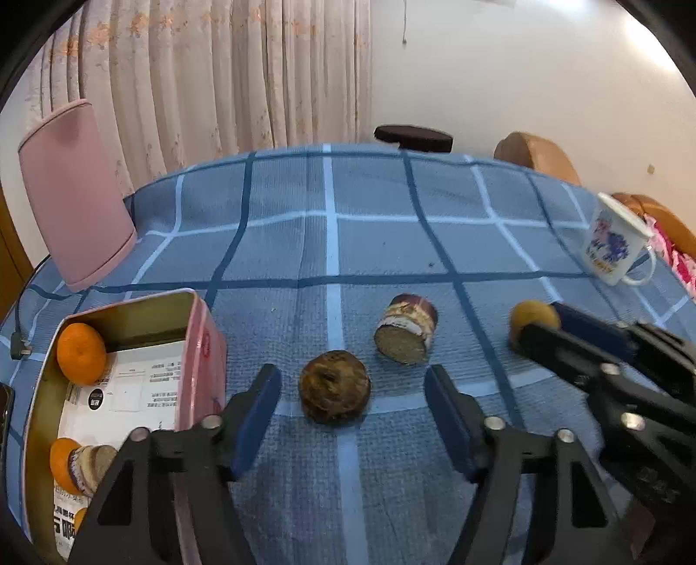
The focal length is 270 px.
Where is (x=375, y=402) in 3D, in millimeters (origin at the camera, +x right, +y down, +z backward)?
(14, 58, -144)

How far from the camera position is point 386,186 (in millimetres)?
309

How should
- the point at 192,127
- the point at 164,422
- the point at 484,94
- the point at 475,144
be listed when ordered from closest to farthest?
the point at 164,422
the point at 192,127
the point at 484,94
the point at 475,144

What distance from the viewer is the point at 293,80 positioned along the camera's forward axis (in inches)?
44.33

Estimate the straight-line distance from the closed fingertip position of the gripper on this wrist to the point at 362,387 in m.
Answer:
0.011

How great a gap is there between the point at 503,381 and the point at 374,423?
0.296 ft

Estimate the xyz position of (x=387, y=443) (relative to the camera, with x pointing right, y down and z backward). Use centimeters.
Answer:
(1.9, 7.6, -12.6)

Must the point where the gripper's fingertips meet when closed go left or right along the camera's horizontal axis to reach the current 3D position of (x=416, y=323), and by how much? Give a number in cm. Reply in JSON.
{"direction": "right", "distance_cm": 3.7}

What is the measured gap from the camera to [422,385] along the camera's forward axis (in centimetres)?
15.1

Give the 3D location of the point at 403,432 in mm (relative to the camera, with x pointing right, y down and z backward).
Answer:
(28, 72, -131)

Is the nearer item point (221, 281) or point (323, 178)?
point (221, 281)

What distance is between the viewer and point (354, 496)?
10.6 cm

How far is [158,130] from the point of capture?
0.650 metres

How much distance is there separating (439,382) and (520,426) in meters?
0.087

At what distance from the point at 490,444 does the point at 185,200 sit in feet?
1.283

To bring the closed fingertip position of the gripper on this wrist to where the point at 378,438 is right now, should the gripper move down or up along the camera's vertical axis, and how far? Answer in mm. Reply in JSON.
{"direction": "down", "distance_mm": 39}

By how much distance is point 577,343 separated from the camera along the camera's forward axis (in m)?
0.079

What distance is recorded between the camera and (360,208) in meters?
0.293

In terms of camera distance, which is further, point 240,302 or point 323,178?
point 323,178

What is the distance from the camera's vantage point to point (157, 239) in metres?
0.270

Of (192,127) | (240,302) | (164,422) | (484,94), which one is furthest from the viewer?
(484,94)

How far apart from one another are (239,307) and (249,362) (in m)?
0.052

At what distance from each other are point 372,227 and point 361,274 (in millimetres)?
76

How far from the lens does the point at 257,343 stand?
6.72 inches

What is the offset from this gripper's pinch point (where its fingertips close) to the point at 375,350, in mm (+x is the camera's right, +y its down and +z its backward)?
(16, -2, -38)

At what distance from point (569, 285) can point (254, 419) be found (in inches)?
12.16

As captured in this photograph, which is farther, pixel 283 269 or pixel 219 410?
pixel 283 269
